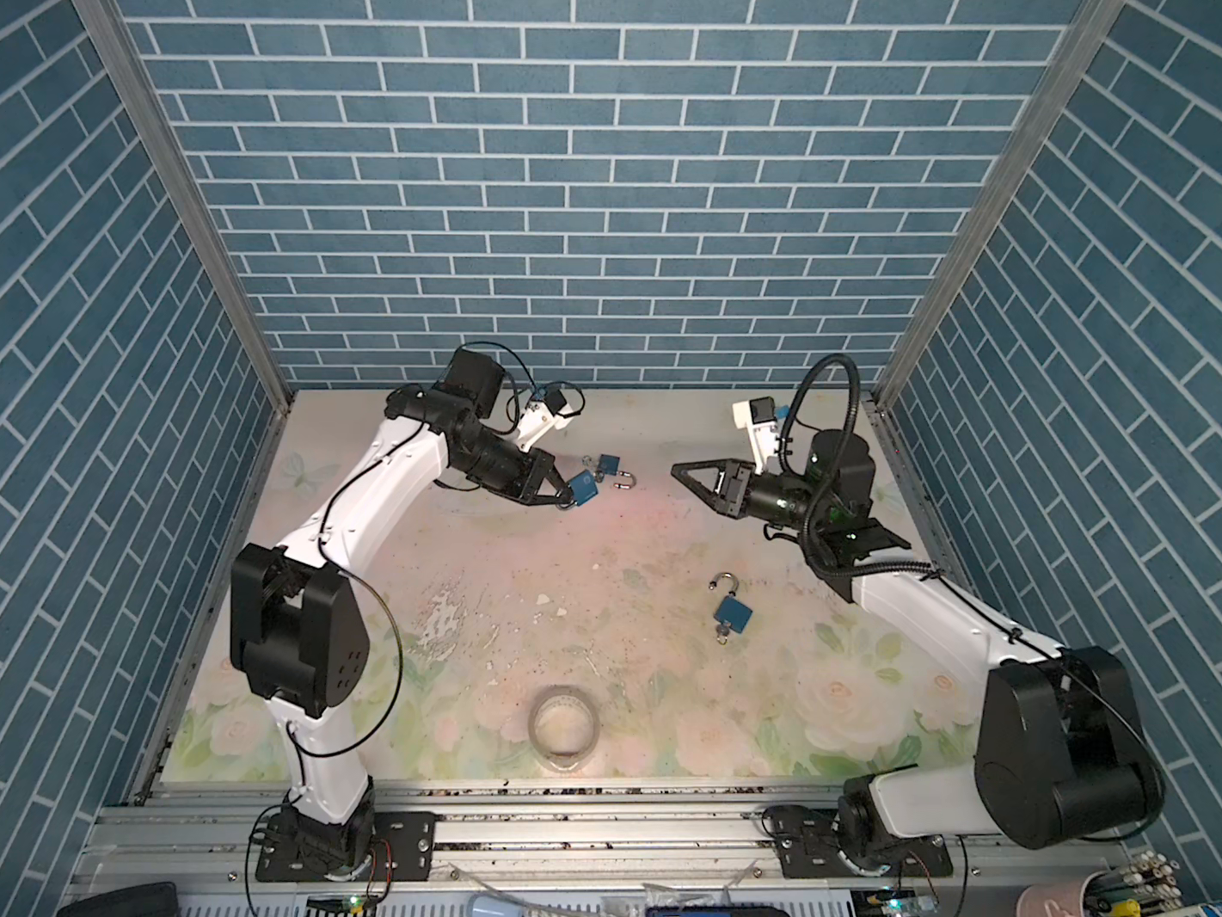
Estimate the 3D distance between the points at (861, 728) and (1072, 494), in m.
0.41
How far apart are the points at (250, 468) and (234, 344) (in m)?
0.23
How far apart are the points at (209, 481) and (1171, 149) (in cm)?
133.0
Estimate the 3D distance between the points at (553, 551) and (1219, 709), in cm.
78.2
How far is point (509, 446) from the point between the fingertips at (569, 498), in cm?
12.1
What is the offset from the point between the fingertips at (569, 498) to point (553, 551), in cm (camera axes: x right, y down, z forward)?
-2.3, 10.0, 19.9
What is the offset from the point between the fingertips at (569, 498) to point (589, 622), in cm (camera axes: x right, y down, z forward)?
3.1, 19.3, 12.2
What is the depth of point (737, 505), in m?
0.73
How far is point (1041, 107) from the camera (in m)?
0.84
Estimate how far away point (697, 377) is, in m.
1.25
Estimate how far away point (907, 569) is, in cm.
58.9
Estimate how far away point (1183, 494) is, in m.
0.67
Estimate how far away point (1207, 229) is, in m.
0.65
